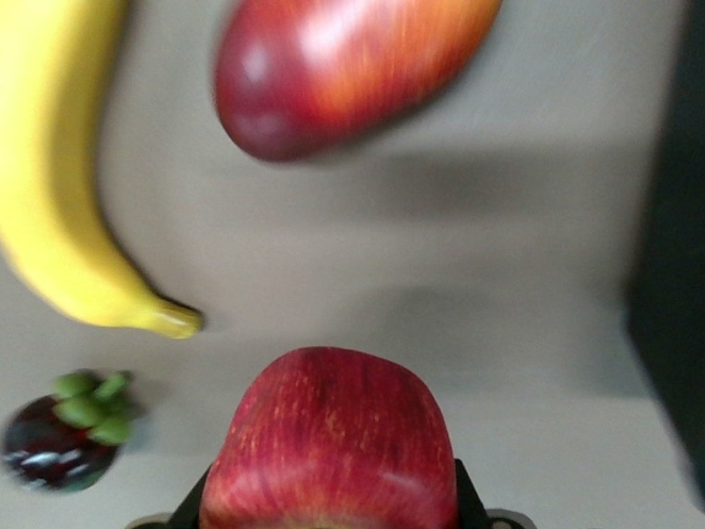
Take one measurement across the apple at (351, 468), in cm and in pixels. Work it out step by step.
Physical span ≈ 6.3 cm
Edges: (210, 468), (453, 468)
Span in pixels = 453 - 210 = 243 px
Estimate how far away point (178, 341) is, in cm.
27.6
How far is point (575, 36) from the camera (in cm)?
18.6
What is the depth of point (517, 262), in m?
0.230
